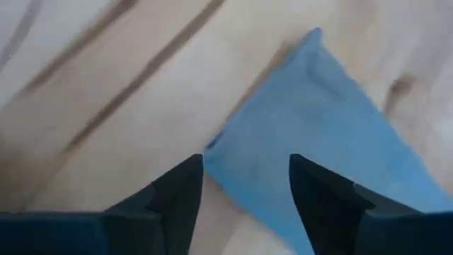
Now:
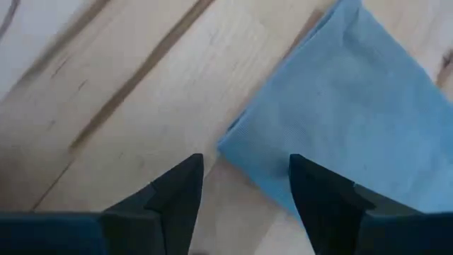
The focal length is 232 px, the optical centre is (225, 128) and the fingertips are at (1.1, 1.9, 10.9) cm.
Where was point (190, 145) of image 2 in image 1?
[175, 156]
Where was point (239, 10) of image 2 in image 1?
[218, 43]
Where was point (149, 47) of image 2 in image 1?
[141, 65]
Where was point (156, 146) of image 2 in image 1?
[145, 155]
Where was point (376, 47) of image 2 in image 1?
[334, 80]
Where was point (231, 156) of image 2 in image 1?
[212, 170]
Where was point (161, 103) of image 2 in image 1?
[149, 117]
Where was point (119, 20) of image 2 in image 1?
[120, 38]
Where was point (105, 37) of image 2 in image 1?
[105, 53]
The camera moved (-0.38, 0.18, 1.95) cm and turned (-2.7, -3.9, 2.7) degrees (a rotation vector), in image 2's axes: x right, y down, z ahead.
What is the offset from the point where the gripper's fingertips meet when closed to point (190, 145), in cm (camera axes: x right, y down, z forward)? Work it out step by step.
In image 1: (175, 156)
Lens distortion: small
Corrected for the turn = (175, 156) rotated by (2.7, 3.9, -2.7) degrees = (193, 147)
Shift in x = 193 - 190 = 3 px, too small to triangulate
Estimated depth ≈ 10.2 cm
Right of the camera = (x - centre x) · depth / focal length = (190 - 225) · 10.2 / 232 = -1.5 cm
Down from the camera = (y - centre y) · depth / focal length = (145 - 128) · 10.2 / 232 = 0.7 cm
Offset = (right, down, depth) - fingertips = (-1.5, 0.7, 10.2) - (1.1, 1.9, 10.9) = (-2.6, -1.2, -0.7) cm
If I closed now, would that point be between the fingertips? maybe
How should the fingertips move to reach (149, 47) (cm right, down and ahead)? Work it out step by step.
In image 1: (141, 65)
Lens distortion: small, but the parallax is too slight for a reliable depth
Estimated depth ≈ 9.7 cm
Right of the camera = (x - centre x) · depth / focal length = (149 - 225) · 9.7 / 232 = -3.2 cm
Down from the camera = (y - centre y) · depth / focal length = (47 - 128) · 9.7 / 232 = -3.4 cm
Offset = (right, down, depth) - fingertips = (-3.2, -3.4, 9.7) - (1.1, 1.9, 10.9) = (-4.3, -5.3, -1.2) cm
If I closed now, would that point be between the fingertips? no
